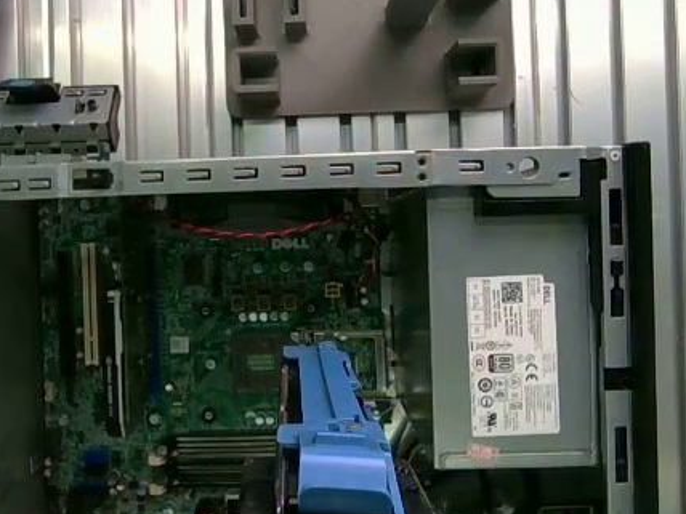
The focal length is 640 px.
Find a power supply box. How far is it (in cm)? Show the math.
Pixel: (515, 354)
Edges: (492, 215), (499, 467)
Apparent size = √((499 − 492)² + (467 − 215)²) = 252 px
True size ≈ 12.2 cm
Distance = focal length × true size ÷ apparent size = 640 × 12.2 ÷ 252 = 31.0 cm
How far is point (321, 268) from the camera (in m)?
0.446
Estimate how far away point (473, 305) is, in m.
0.306
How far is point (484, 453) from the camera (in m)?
0.306
